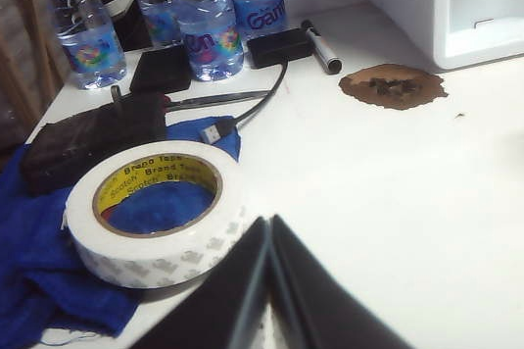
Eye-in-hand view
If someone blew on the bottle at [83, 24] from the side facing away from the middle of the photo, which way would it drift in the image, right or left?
right

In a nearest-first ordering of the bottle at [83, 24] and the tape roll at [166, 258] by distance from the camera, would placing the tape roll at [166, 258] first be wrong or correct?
correct

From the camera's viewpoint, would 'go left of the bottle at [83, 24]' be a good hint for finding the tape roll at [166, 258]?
no

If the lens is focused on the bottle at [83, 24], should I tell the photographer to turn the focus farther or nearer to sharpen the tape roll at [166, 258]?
nearer

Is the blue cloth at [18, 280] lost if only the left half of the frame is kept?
no

